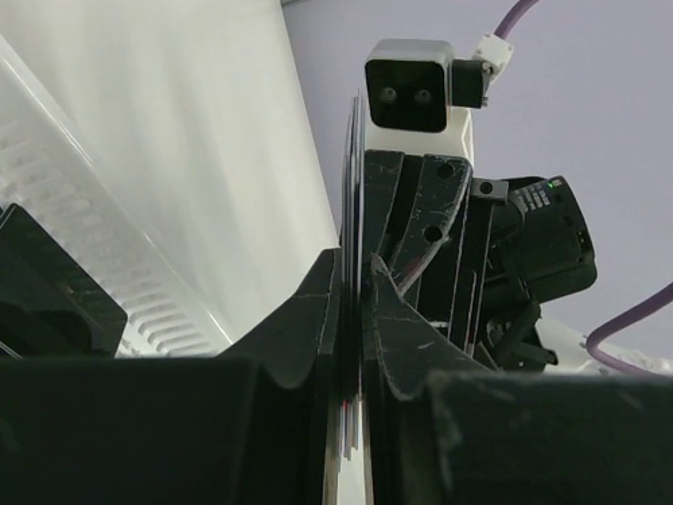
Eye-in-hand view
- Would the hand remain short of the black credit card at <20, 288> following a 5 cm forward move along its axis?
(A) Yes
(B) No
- B
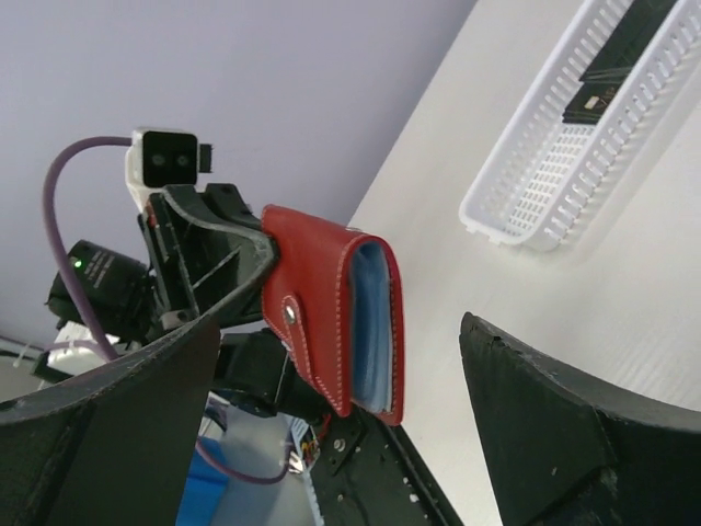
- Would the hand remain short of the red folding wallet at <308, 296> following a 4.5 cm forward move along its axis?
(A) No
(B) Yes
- A
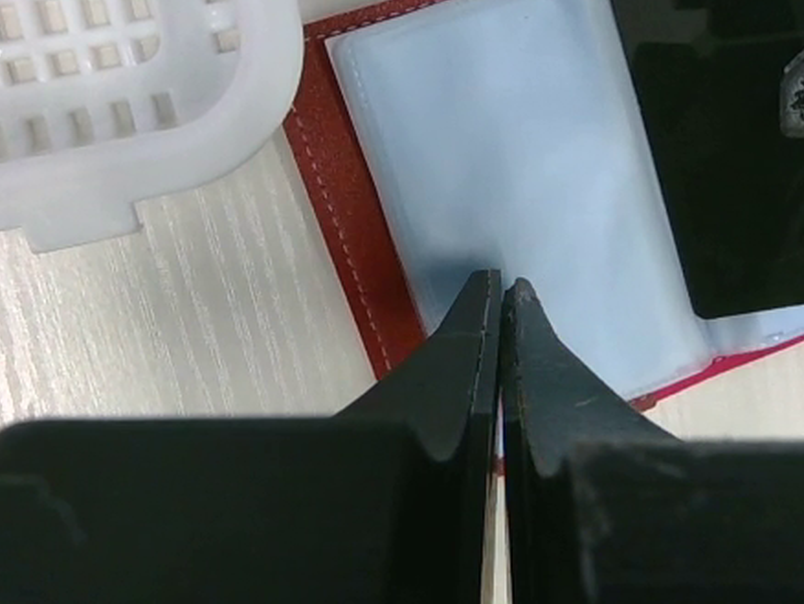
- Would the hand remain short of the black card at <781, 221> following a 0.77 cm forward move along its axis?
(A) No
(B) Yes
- B
